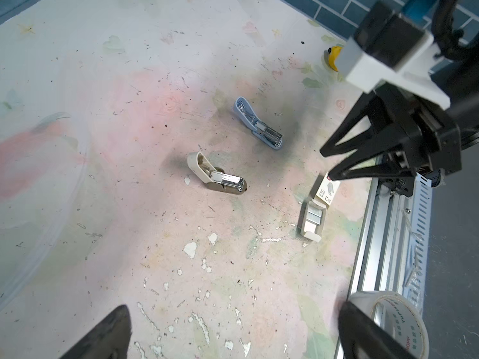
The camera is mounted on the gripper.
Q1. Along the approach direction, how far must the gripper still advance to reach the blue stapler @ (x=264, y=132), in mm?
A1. 332 mm

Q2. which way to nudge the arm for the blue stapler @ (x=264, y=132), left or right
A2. right

